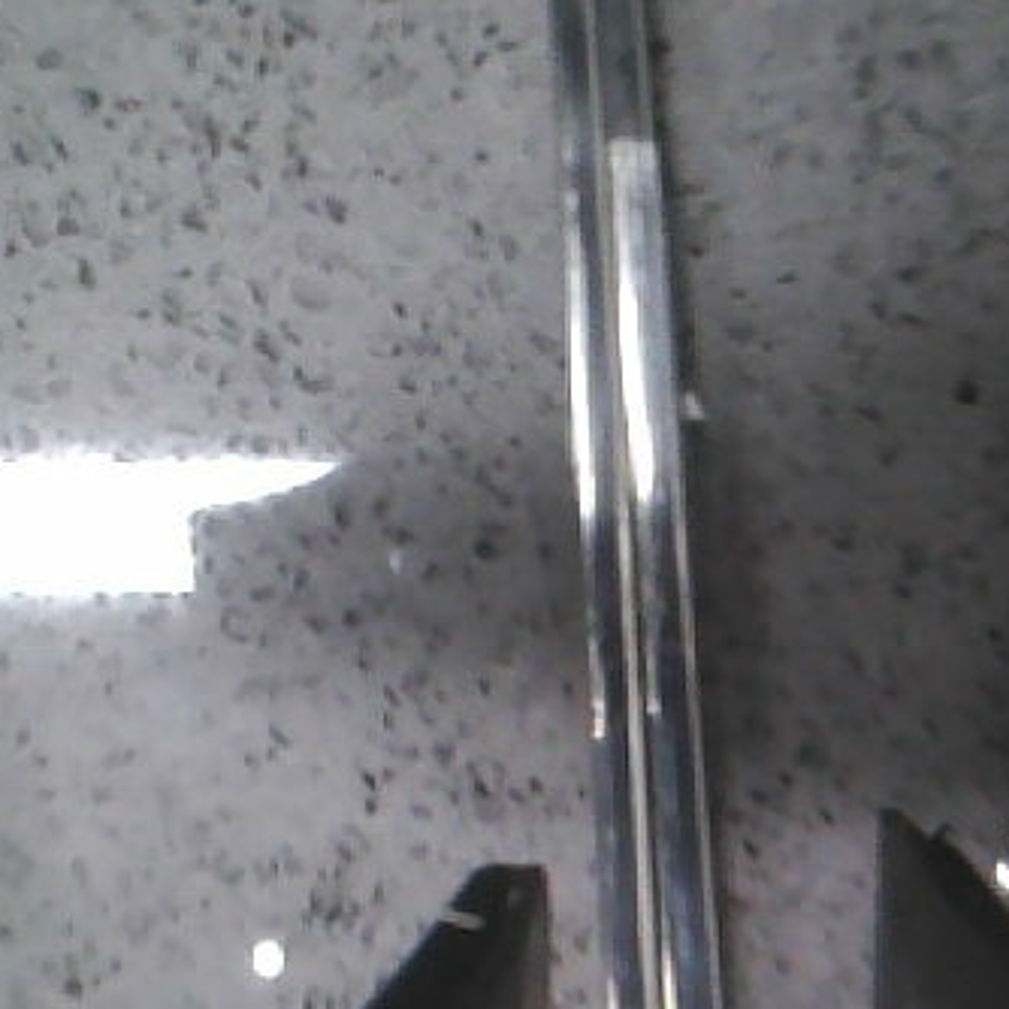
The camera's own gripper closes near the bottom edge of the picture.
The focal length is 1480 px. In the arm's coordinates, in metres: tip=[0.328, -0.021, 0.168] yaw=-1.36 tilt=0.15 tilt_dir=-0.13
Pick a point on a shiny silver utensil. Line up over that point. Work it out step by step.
Shiny silver utensil: at (626, 385)
Where the gripper would land: (703, 748)
Error right in the picture ≈ -0.007 m
Error up in the picture ≈ 0.041 m
Picture right, in the arm's axes = (cos(yaw), sin(yaw)) = (cos(-1.36), sin(-1.36)) = (0.209, -0.978)
Picture up, in the arm's axes = (-sin(yaw), cos(yaw)) = (0.978, 0.209)
Move = error right * picture right + error up * picture up = -0.007 * (0.209, -0.978) + 0.041 * (0.978, 0.209) = (0.039, 0.015) m
New position = tip + move = (0.328, -0.021) + (0.039, 0.015) = (0.367, -0.006) m
Distance to move = sqrt(0.039^2 + 0.015^2) = 0.042 m
Lined up to begin with (within 0.02 m)? 0.042 >= 0.02, so no
